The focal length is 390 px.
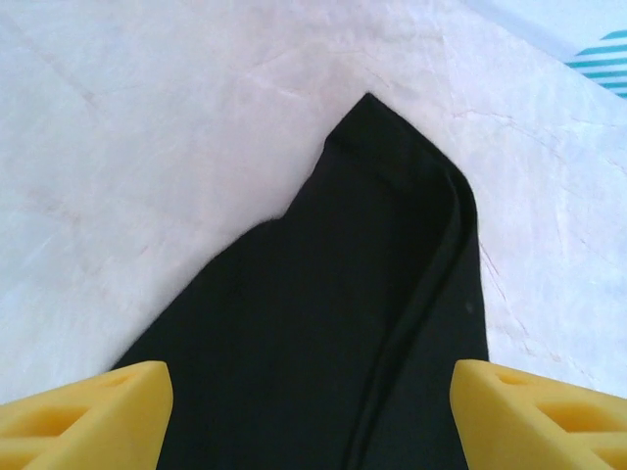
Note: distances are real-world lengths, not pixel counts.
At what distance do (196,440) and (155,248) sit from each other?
0.215 feet

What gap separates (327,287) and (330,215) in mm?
27

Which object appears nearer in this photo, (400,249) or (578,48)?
(400,249)

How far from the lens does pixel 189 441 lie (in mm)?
126

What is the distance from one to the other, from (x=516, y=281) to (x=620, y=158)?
0.310 feet

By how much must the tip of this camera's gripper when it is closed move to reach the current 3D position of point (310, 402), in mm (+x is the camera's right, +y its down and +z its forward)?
(0, 24, 43)

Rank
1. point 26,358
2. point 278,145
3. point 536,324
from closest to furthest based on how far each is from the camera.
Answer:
point 26,358 < point 278,145 < point 536,324

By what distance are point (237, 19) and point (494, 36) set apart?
12.3 cm

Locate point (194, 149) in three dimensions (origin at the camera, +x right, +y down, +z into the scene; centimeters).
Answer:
(-4.1, -3.2, 14.0)

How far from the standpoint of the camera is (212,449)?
127mm

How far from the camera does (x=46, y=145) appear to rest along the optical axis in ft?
0.416

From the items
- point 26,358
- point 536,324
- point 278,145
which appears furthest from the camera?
point 536,324

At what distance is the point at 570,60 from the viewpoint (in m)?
0.195

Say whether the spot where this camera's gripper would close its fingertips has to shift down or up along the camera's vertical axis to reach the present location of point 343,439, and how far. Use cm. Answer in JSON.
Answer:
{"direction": "down", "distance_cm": 3.8}

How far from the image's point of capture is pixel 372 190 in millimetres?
155

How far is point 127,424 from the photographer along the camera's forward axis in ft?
0.241

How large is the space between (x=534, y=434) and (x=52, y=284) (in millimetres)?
135

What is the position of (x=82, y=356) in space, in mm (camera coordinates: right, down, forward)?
(-72, 39, 122)

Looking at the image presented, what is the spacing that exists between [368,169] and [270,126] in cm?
4.2

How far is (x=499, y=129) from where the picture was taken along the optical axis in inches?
6.98

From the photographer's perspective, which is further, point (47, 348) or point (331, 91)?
point (331, 91)

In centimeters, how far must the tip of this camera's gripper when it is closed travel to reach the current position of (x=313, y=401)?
4.9

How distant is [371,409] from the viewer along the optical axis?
0.142 meters

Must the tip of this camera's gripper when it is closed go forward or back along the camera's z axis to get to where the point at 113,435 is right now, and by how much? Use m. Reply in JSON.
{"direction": "back", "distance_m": 0.025}

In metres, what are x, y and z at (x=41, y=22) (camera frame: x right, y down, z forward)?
(-0.092, -0.074, 0.131)

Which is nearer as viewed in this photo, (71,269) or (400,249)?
(71,269)

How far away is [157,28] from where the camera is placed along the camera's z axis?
0.141 metres
